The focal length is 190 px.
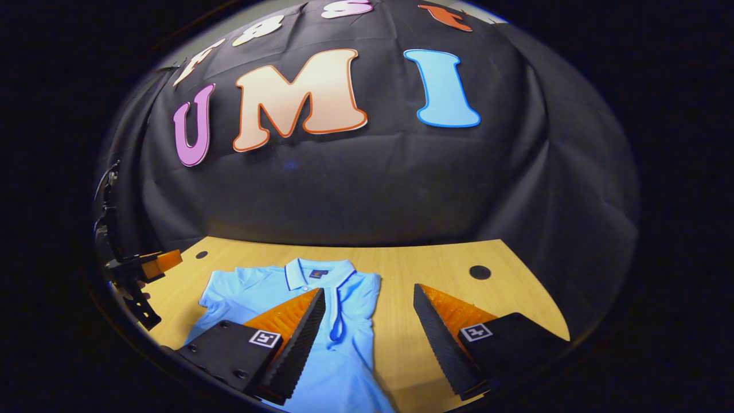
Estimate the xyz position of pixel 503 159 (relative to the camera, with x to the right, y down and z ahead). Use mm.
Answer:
(385, -166, 390)

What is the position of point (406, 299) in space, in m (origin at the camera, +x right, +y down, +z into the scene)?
(0.075, 0.190, 0.303)

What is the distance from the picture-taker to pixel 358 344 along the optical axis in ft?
0.692

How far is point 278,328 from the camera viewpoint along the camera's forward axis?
0.074 meters

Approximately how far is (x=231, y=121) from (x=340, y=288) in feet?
1.782

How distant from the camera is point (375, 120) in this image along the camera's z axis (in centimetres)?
36.5

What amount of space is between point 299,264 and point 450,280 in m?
0.354

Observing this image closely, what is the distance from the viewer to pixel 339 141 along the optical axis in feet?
1.258

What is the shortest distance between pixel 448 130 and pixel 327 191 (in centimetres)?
33.7

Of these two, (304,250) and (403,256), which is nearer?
(403,256)

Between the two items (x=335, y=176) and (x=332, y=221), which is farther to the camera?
(x=332, y=221)

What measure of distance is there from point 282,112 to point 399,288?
1.707 ft

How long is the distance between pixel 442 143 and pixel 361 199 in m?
0.250

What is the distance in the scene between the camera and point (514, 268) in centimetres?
31.5

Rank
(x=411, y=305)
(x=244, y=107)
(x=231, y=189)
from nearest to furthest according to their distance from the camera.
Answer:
(x=411, y=305), (x=244, y=107), (x=231, y=189)

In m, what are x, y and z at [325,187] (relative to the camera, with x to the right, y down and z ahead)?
(-0.100, -0.063, 0.429)

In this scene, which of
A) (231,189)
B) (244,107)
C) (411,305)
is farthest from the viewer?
(231,189)

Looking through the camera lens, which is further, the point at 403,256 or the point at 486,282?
the point at 403,256

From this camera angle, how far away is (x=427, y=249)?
454 millimetres

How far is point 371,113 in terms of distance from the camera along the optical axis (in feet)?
1.176

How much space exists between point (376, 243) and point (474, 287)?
0.938 feet

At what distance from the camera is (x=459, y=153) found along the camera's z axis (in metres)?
0.385

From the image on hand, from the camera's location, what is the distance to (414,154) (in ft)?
1.283
